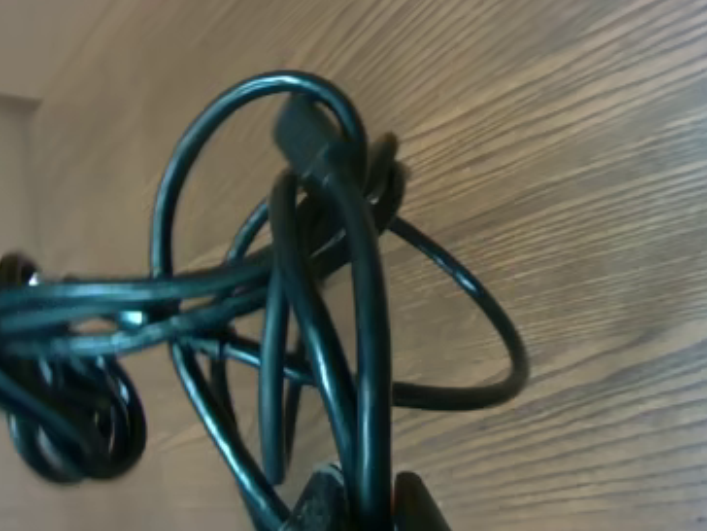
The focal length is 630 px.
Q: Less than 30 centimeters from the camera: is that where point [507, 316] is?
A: no
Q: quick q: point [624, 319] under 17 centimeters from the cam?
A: no
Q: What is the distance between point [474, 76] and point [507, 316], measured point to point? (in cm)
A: 15.1
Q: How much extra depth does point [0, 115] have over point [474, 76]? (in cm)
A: 64.1
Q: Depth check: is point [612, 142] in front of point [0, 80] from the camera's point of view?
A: yes
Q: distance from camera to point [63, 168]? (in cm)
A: 93.3
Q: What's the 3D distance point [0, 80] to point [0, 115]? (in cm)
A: 8.5
